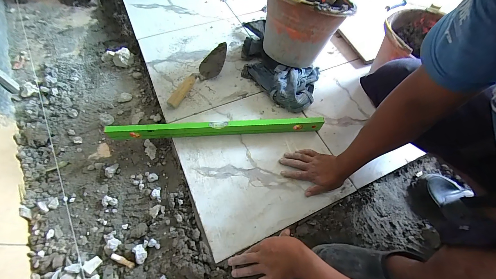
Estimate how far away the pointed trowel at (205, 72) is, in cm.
70.5
